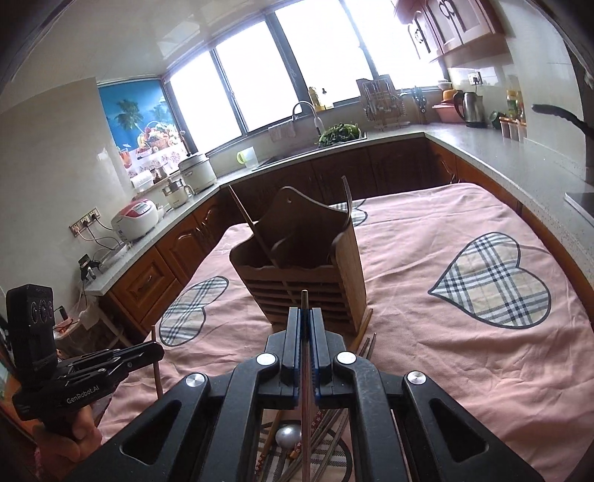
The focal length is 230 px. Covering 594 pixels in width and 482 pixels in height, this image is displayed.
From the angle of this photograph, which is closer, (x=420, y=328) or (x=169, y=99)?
(x=420, y=328)

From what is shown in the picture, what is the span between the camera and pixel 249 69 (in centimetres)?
171.3

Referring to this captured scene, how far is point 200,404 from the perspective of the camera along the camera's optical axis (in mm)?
52

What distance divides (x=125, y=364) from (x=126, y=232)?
1.34 metres

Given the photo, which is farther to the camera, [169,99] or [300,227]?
[169,99]

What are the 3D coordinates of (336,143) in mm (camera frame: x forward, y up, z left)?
(1335, 614, -242)

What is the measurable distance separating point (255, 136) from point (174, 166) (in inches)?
35.47

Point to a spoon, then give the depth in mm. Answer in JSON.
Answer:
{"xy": [288, 437], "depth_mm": 177}

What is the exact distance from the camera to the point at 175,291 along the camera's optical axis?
1.14 metres

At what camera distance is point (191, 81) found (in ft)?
6.05

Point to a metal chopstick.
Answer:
[305,371]

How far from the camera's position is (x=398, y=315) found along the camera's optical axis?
273 millimetres

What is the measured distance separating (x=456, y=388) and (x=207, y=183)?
6.174 ft

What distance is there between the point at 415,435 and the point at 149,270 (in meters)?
1.25

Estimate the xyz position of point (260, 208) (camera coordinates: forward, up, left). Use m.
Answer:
(1.619, 0.235, 0.262)

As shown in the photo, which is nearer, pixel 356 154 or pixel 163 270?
pixel 163 270

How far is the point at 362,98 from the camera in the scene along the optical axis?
136.5cm

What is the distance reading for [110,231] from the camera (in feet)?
3.90

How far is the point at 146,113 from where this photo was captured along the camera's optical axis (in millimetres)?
1653
